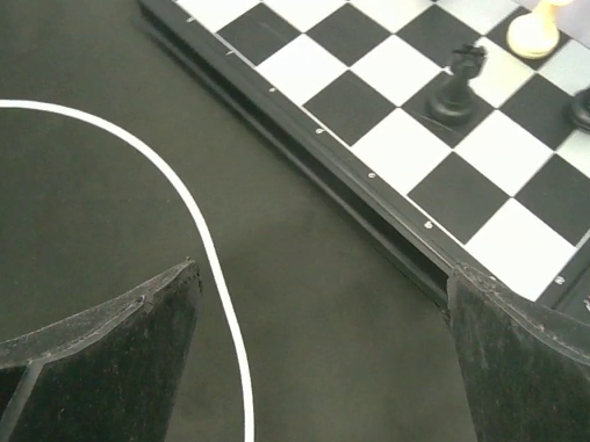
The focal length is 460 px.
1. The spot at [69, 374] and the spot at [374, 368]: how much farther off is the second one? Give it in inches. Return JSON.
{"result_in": 5.4}
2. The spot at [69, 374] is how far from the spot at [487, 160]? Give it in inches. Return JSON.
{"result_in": 7.7}
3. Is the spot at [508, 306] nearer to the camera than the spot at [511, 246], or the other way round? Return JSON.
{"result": "spot at [508, 306]"}
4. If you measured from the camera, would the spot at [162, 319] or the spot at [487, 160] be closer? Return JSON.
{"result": "spot at [162, 319]"}
